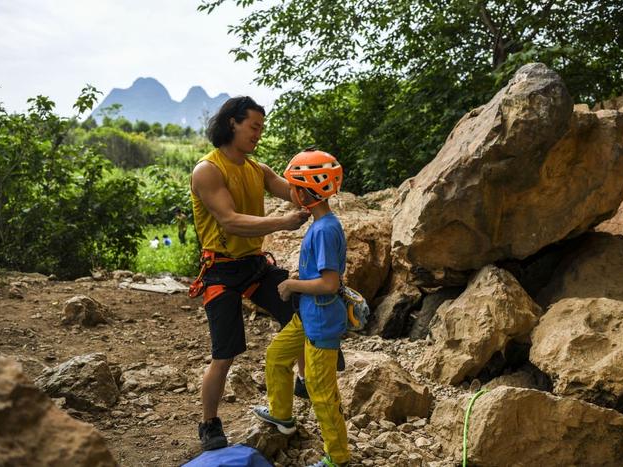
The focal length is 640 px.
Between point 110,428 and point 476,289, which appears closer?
point 110,428

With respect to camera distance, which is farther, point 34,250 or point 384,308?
point 34,250

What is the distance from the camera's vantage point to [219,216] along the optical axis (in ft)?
11.7

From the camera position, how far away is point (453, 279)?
5817mm

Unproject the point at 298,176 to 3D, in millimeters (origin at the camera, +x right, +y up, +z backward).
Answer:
(-68, 297, -3311)

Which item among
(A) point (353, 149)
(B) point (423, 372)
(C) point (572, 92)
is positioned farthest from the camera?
(A) point (353, 149)

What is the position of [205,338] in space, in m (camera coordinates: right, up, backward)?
(-1.02, -1.01, -6.14)

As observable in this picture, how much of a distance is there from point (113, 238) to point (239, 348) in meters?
5.80

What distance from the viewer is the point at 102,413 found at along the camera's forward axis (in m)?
4.28

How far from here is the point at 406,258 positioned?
19.2ft

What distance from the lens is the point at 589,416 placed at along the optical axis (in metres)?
3.80

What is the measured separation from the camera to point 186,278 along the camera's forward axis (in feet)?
27.2

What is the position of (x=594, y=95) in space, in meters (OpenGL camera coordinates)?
(3.75, 1.83, -8.43)

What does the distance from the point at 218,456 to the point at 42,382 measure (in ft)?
5.78

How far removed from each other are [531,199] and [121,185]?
18.6 feet

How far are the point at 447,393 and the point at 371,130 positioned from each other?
233 inches

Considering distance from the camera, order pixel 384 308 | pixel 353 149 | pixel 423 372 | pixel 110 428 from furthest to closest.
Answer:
pixel 353 149, pixel 384 308, pixel 423 372, pixel 110 428

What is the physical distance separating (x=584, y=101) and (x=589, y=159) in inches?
133

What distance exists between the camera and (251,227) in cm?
350

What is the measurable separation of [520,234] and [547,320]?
864 mm

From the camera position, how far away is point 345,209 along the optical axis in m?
7.21

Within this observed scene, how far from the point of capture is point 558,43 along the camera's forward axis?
26.9 feet
